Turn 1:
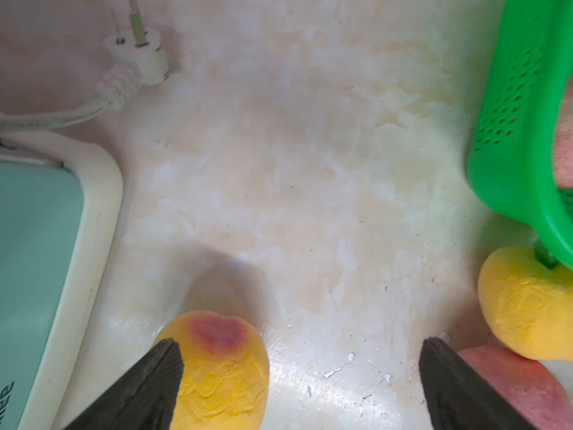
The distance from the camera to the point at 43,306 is 0.167 meters.
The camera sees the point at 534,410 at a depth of 0.173 meters.
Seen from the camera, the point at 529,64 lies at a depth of 0.156 meters.
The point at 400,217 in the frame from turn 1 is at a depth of 0.226 meters.
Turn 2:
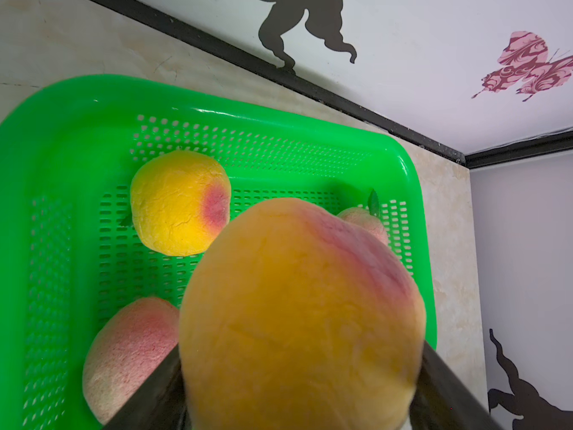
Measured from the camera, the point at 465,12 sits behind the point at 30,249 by 0.147 meters.
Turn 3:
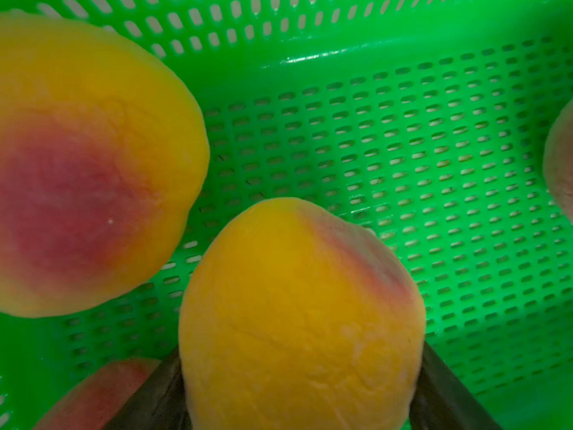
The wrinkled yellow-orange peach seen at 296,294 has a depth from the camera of 0.068 meters.
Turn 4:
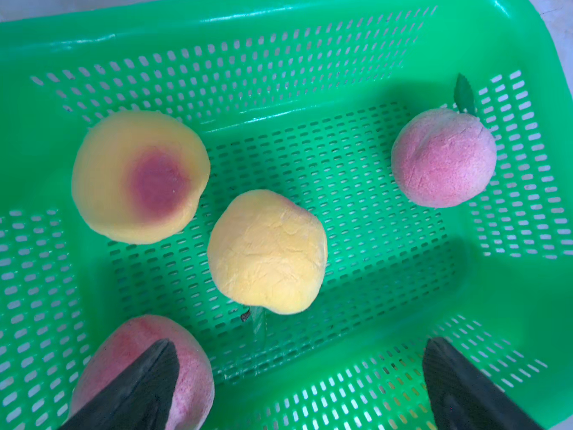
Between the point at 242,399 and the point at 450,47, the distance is 0.296 meters.
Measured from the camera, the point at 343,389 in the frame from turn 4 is 0.216 meters away.
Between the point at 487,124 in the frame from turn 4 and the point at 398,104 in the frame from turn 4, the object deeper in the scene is the point at 398,104 in the frame from turn 4.
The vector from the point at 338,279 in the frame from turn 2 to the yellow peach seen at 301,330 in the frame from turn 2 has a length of 0.015 meters.
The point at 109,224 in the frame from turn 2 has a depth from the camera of 0.237 meters.
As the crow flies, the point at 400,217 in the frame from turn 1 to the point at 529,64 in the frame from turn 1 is 0.120 meters.
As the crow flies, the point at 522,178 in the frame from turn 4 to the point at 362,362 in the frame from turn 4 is 0.183 meters.
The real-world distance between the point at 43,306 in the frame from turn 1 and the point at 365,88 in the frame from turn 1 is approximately 0.249 meters.
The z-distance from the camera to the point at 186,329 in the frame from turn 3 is 0.076 meters.
